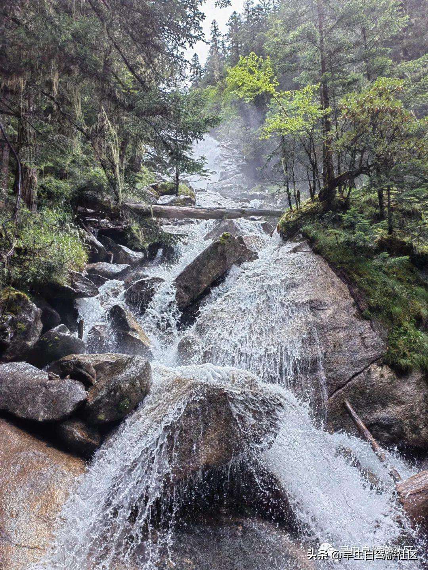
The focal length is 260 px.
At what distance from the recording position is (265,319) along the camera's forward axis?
6828 millimetres

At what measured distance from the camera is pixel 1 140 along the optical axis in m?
6.46

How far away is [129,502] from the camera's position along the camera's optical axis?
345cm

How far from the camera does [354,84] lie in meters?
9.50

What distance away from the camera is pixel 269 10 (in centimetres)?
2950

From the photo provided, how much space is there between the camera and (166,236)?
28.8 ft

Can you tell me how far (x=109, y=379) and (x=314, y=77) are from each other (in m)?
11.5

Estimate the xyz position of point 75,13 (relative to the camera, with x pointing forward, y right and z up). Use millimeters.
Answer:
(5668, -2988, 5839)

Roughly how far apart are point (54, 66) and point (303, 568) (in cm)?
910

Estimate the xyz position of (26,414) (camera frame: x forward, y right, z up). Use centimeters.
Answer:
(396, -282, -195)

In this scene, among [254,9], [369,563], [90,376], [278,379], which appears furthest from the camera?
[254,9]

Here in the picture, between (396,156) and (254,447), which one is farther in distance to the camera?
(396,156)

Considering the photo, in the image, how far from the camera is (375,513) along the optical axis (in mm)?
3664

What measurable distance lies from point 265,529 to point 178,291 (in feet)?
20.6

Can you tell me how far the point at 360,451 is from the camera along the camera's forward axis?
15.1ft

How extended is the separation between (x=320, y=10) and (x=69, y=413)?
13682 mm

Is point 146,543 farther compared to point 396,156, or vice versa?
point 396,156

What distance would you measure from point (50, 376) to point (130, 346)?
305 cm

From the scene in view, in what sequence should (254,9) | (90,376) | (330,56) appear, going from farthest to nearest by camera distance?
1. (254,9)
2. (330,56)
3. (90,376)

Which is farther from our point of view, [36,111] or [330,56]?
[330,56]

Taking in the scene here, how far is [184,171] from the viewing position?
7.26 m

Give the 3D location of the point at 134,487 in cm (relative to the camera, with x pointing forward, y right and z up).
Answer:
(354, -107, -272)

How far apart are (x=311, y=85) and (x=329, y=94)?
4.13 ft
